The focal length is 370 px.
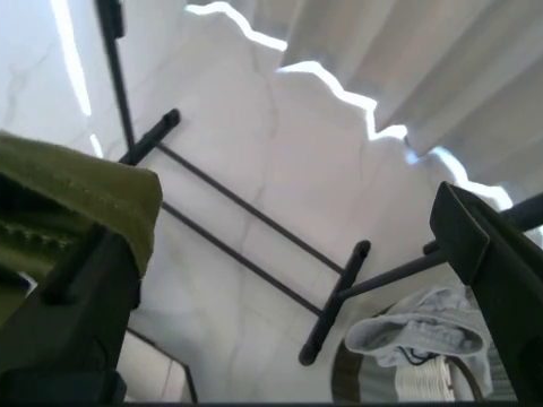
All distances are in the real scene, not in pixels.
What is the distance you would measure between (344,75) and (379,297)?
30.26 inches

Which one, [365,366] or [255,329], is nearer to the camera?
[365,366]

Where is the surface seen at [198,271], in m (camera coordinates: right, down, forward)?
(-0.199, 0.185, 0.997)

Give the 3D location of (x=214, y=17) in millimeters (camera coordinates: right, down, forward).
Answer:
(-212, -688, 1345)

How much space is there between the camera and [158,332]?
0.92 m

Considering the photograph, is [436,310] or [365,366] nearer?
[436,310]

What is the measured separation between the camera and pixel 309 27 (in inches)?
47.94

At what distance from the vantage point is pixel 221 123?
3.901 feet

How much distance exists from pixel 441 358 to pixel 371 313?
1.595 feet

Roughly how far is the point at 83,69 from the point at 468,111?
1.20 meters

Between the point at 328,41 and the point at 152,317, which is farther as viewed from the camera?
the point at 328,41

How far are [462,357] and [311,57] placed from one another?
108.9cm

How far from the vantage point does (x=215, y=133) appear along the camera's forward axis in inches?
46.06

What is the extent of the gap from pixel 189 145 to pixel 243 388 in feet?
2.31

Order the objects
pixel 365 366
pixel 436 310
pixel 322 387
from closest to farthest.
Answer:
pixel 436 310 < pixel 365 366 < pixel 322 387

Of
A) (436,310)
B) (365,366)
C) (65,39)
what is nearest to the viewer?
(436,310)

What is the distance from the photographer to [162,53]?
1.23 metres

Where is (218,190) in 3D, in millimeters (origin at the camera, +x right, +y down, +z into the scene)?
(-158, -40, 1099)

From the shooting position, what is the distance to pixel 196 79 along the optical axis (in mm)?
1230

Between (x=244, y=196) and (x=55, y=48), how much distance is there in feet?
2.51

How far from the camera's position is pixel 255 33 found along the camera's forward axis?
1.35 metres

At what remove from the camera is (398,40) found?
1.09 meters

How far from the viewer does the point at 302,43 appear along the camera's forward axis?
50.08 inches
